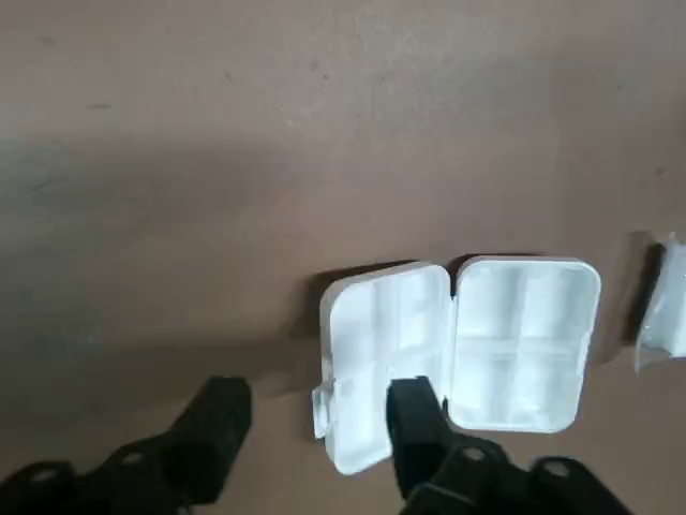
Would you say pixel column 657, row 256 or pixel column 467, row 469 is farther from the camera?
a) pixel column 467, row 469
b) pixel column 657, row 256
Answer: b
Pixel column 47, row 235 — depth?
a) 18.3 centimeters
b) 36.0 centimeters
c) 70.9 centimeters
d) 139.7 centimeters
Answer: a
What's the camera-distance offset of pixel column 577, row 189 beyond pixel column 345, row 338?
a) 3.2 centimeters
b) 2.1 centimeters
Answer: a
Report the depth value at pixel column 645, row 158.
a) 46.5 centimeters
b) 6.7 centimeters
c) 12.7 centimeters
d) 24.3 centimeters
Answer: d
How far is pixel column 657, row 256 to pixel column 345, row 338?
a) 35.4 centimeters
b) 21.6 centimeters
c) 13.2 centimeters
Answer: b
